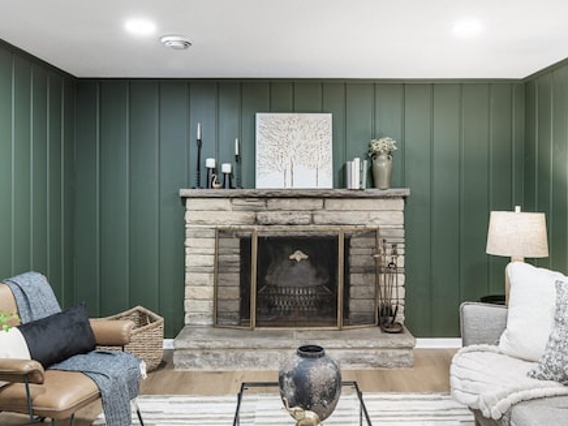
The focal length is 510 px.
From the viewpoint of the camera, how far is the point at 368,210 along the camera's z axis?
14.6 feet

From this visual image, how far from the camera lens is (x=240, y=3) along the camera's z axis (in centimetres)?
270

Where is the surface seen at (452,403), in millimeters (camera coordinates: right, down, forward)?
(1098, 1235, 3332)

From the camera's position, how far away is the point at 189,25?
3.08m

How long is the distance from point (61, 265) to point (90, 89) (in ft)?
5.08

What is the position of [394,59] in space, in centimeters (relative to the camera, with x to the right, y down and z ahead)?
(83, -116, 381)

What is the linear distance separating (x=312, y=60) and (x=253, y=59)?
45cm

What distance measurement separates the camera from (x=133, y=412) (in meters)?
3.24

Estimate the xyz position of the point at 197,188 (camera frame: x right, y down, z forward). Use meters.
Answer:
(-0.75, -0.22, 4.44)

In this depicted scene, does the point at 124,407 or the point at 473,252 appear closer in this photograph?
the point at 124,407

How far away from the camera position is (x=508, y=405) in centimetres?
216

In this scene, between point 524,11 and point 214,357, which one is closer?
point 524,11

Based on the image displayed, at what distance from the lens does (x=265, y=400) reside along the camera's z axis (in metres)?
2.32

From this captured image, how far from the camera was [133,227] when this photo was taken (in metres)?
4.57

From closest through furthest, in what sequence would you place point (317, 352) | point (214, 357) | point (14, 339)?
point (317, 352) → point (14, 339) → point (214, 357)

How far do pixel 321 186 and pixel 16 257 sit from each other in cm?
241

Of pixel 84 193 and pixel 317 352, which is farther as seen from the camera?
pixel 84 193

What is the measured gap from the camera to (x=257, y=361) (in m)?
4.03

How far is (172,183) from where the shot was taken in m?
4.55

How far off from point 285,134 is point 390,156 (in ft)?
3.05

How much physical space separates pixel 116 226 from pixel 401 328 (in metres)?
2.62

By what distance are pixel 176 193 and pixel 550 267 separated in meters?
3.16

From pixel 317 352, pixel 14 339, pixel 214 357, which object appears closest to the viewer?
pixel 317 352
